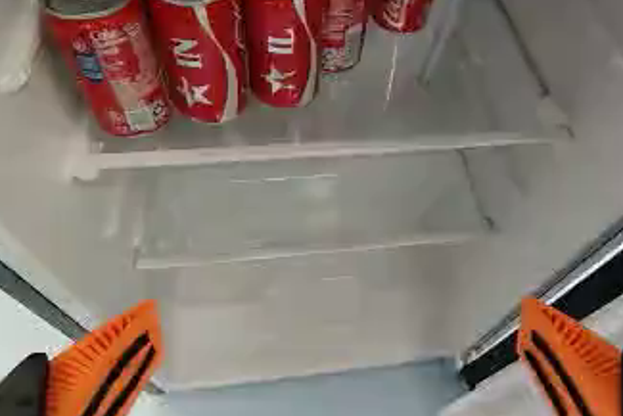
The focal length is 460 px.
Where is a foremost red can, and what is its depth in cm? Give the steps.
Pixel: (94, 20)
Opposite edges: (72, 69), (146, 28)
Size in pixels = sqrt((146 - 72)^2 + (69 - 28)^2) = 85 px
Real size ≈ 5.2 cm
Depth = focal length * real size / size in pixels = 460 * 5.2 / 85 = 28.1 cm
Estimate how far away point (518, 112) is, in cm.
44.4
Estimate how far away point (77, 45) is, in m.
0.270
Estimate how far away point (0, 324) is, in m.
0.637
